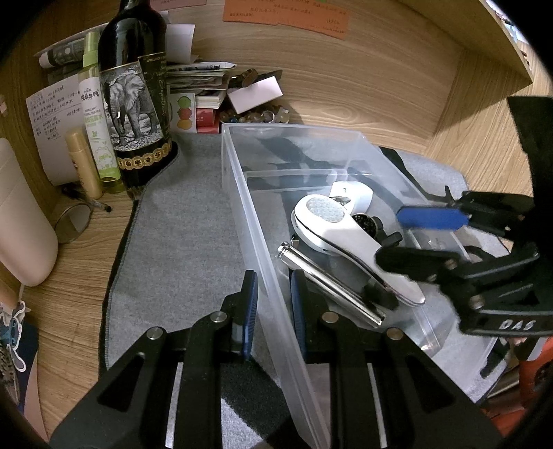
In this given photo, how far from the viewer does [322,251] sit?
181mm

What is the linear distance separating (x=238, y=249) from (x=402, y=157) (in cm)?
37.8

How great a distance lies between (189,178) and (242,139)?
0.267 feet

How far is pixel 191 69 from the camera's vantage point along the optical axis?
7.60 inches

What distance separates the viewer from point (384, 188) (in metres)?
0.200

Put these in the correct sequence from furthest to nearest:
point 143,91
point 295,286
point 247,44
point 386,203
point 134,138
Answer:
1. point 247,44
2. point 386,203
3. point 134,138
4. point 143,91
5. point 295,286

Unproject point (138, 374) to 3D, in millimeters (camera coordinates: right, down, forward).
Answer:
(-47, 52, 47)

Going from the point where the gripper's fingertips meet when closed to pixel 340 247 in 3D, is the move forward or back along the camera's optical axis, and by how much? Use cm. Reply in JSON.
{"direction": "forward", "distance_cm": 3.6}

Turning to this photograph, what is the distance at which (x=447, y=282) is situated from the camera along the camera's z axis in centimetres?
7.9

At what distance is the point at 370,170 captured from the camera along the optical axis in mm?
218

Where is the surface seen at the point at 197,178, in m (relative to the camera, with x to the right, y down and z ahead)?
(-0.091, -0.051, 0.230)

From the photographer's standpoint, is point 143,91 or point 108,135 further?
point 108,135

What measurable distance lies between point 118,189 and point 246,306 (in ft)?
0.816

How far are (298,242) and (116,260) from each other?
0.574 ft

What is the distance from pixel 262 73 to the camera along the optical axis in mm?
295

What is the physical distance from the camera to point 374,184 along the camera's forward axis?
214 millimetres

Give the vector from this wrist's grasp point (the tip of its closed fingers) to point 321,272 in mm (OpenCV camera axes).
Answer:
(36, 3, 28)

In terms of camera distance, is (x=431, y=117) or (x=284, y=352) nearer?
(x=284, y=352)

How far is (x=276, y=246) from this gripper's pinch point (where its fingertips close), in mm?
60

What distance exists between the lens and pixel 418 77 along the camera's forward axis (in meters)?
0.303

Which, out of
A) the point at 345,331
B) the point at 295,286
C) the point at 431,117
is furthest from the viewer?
the point at 431,117

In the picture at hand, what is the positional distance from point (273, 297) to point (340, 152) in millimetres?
209

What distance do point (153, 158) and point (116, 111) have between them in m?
0.067

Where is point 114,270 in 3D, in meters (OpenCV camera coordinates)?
(-0.150, 0.044, 0.151)

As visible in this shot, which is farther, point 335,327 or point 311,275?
point 311,275

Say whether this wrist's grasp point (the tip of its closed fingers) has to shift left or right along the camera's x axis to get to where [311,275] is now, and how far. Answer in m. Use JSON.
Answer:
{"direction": "right", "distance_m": 0.027}

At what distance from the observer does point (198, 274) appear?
16.1 centimetres
